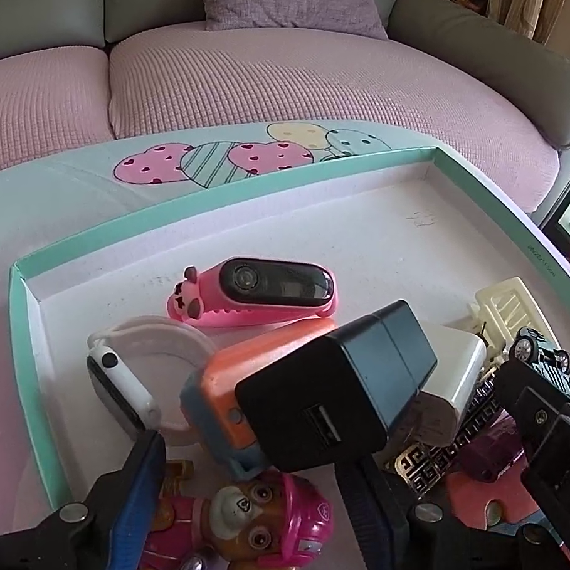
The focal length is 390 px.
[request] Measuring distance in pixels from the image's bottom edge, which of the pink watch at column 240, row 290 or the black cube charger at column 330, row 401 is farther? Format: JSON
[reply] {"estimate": "the pink watch"}
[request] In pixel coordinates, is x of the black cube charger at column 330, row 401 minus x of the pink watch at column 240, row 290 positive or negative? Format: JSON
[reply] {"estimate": "positive"}
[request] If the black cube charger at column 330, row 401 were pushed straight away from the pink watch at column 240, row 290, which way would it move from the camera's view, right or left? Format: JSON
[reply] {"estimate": "right"}
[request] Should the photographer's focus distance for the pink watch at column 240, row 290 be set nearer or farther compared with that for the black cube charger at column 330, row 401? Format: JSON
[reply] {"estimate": "farther"}
